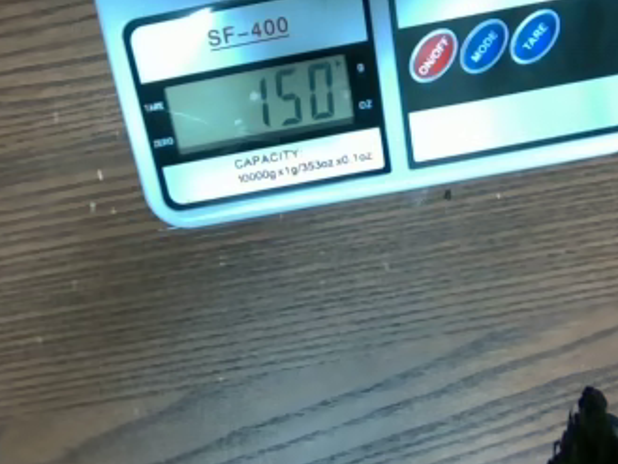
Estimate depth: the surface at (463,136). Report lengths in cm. Depth: 18.1 cm.
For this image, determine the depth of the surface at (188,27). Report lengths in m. Roughly 0.166 m.
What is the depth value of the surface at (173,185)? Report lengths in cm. Estimated at 18.1 cm.
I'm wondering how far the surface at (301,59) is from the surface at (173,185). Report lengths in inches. Roughly 2.1 in in a straight line.
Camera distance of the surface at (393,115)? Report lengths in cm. Close to 17.8 cm.
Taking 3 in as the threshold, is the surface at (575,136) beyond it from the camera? yes
